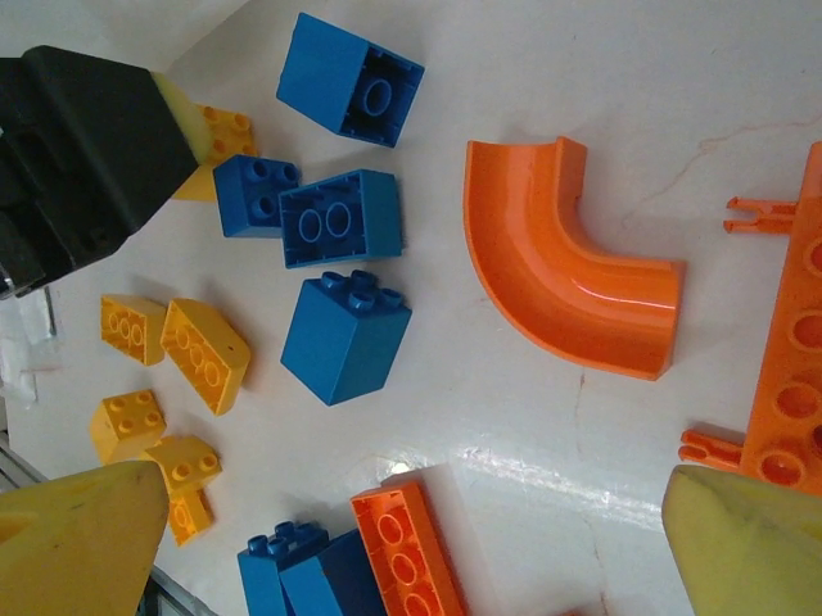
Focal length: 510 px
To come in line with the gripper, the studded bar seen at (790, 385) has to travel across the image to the left.
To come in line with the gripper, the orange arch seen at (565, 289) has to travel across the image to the left.
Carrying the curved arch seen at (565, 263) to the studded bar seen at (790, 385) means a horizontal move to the right in the frame.
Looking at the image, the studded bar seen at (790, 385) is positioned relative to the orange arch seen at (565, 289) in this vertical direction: down.
